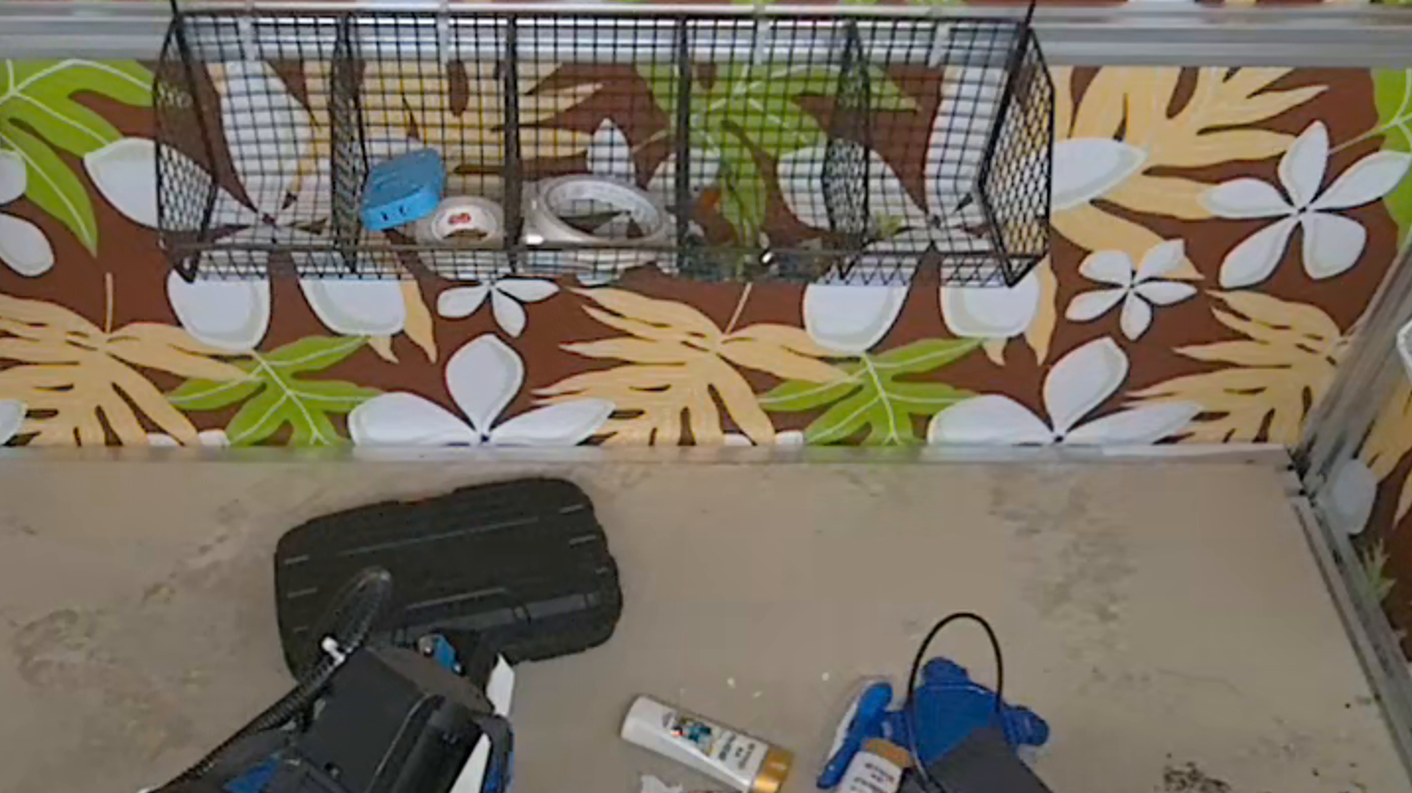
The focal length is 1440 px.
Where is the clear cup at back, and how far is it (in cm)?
(797, 559), 114.9 cm
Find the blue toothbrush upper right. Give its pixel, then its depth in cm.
(870, 719), 105.6 cm
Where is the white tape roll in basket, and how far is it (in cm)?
(586, 200), 100.3 cm
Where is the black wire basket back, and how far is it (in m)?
(744, 123), 0.993 m
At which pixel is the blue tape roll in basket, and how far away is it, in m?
(405, 186), 0.978 m
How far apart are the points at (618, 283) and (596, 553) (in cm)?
22.0
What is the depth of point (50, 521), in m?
1.195
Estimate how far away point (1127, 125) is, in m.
1.028
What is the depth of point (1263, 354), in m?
1.192
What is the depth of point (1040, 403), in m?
1.237
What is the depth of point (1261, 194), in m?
1.073
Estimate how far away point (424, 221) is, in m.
0.964
